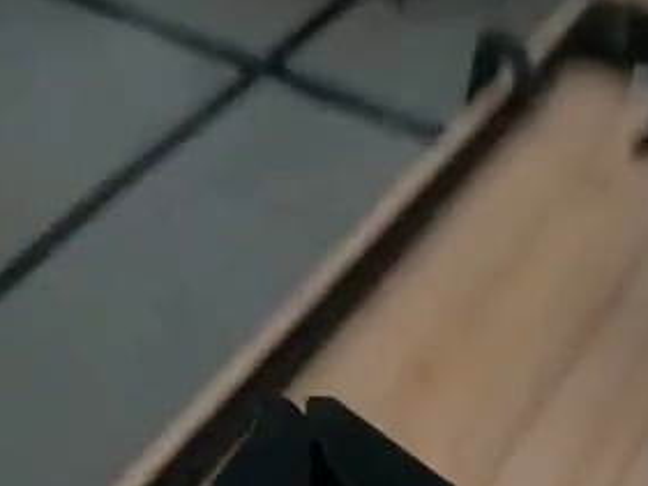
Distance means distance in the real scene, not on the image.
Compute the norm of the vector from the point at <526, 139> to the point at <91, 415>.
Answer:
1.07 meters
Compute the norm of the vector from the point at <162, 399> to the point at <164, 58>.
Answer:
1.16 meters
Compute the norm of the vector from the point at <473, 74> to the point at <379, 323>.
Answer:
0.29 meters
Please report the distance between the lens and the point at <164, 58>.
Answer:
2.19 meters
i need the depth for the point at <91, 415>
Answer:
1.39 meters
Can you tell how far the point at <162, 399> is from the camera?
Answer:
1.41 meters
